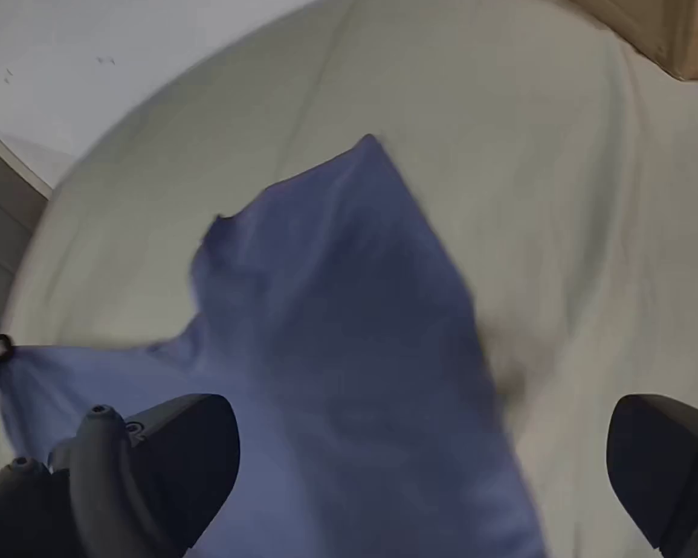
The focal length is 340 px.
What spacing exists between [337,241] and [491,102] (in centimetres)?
16.4

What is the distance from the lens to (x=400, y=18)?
0.361 meters

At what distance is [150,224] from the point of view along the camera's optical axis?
0.366 meters

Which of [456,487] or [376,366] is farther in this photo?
[376,366]

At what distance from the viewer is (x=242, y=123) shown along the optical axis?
0.378 metres

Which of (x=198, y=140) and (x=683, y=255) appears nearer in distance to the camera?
(x=683, y=255)

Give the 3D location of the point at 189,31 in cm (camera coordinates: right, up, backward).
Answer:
(-39.6, 53.4, -60.0)

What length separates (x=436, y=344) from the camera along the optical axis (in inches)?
6.86

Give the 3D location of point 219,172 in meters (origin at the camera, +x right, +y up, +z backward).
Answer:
(-0.142, 0.109, -0.343)

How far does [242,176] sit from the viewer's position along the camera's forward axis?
319 mm

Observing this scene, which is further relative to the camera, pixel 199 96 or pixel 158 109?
pixel 158 109

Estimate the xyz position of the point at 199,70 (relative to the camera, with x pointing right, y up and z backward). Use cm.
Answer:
(-34.4, 42.5, -61.0)

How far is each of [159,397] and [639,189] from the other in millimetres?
375

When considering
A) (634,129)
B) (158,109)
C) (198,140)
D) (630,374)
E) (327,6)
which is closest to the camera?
(630,374)

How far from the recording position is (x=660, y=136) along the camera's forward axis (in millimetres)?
155

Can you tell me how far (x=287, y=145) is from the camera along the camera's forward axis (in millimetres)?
312

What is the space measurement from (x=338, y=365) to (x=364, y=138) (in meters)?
0.183

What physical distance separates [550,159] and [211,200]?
0.303 meters

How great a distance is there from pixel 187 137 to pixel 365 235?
36.6 centimetres

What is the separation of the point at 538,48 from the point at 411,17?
19.7 cm

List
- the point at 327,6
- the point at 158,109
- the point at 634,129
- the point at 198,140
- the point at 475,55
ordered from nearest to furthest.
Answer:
the point at 634,129 < the point at 475,55 < the point at 198,140 < the point at 327,6 < the point at 158,109

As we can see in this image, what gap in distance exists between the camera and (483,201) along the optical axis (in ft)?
0.647

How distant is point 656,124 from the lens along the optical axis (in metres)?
0.159
